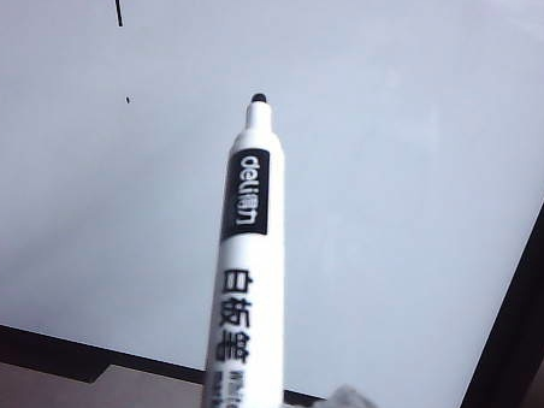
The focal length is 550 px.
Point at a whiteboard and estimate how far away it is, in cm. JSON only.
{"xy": [424, 63], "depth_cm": 33.1}
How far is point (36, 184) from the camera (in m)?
0.423
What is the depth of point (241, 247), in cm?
10.8
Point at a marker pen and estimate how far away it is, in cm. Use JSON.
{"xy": [244, 360], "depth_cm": 9.3}
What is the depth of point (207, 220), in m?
0.413
